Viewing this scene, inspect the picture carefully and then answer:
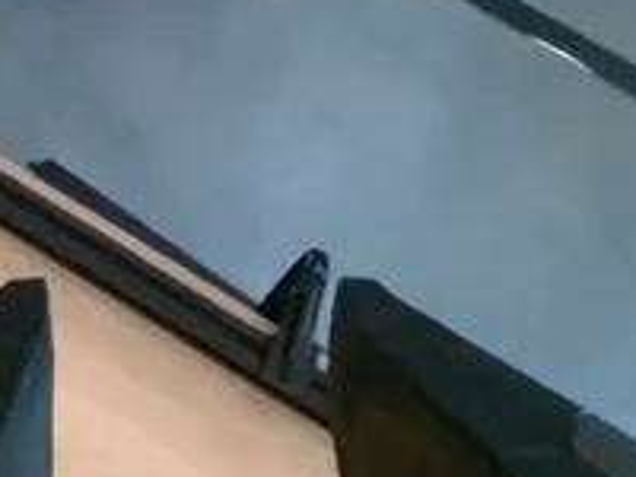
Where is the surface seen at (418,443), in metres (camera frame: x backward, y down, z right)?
(-0.086, 0.016, 0.007)

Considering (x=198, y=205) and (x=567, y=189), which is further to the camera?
(x=567, y=189)

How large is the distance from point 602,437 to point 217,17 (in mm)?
1697

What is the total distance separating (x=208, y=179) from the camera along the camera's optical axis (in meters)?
1.574

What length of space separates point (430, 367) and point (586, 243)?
5.757 feet

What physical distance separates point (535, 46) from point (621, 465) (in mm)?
1950

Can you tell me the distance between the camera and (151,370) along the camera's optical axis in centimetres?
52.8

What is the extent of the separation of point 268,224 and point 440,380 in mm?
1501

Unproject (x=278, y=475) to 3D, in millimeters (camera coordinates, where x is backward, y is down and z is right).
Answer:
(-531, 118, -22)

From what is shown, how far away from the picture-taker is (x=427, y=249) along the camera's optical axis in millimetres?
1671

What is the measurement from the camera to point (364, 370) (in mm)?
97

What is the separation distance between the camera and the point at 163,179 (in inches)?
60.79

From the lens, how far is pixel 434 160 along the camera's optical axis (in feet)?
5.749

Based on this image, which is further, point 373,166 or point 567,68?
point 567,68

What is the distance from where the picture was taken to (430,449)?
8.4 centimetres

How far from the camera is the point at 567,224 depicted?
1.796m

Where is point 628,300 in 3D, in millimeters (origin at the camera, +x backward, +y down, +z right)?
(-1772, 93, 472)

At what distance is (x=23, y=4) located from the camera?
5.186 feet

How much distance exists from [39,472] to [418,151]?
167.8 cm

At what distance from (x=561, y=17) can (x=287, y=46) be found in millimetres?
562
